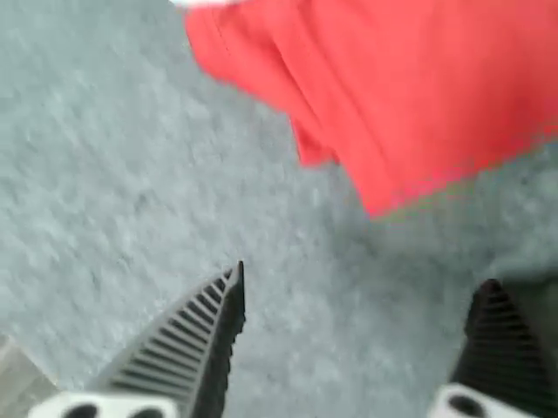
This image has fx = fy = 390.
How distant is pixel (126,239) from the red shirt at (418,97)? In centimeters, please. 13.9 cm.
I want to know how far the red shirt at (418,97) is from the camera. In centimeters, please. 14.6 cm.
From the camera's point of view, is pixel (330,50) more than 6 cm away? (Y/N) Y.
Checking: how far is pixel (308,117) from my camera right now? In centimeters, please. 15.5 cm.
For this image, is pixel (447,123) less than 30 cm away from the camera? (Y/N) Y.
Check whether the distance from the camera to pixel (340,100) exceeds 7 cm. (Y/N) Y.
